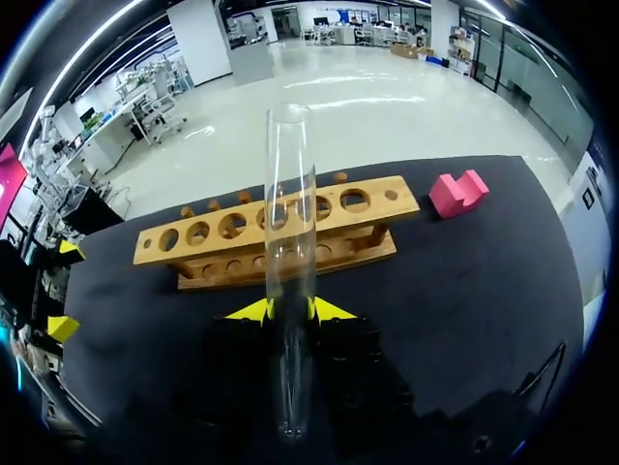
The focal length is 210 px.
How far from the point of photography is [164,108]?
199.3cm

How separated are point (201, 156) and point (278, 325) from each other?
2027 mm

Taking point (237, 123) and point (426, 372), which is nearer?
point (426, 372)

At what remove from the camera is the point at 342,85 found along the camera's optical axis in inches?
90.61

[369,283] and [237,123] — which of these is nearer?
[369,283]

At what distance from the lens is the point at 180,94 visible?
3488 mm

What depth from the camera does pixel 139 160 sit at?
207.0 centimetres

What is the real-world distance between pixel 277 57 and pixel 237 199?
502.7cm

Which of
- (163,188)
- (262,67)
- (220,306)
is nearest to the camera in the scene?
(220,306)

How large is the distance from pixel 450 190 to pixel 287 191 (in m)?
0.202

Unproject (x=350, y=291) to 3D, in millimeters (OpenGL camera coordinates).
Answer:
(51, -62, -183)

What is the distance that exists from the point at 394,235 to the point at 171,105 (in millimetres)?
3028

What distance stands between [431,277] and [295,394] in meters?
0.174

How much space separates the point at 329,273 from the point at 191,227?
0.134 meters

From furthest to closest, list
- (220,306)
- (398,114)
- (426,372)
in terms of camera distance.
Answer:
(398,114)
(220,306)
(426,372)

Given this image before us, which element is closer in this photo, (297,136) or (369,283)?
(297,136)

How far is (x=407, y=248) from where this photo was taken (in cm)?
19.7

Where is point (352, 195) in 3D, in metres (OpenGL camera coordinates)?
(0.041, 0.023, -0.147)

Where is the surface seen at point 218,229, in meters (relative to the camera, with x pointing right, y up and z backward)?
(-0.057, -0.003, -0.141)

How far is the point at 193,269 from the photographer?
0.203m

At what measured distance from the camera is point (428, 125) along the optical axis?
1648 mm

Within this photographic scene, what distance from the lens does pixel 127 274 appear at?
0.224 metres

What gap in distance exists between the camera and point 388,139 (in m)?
1.558
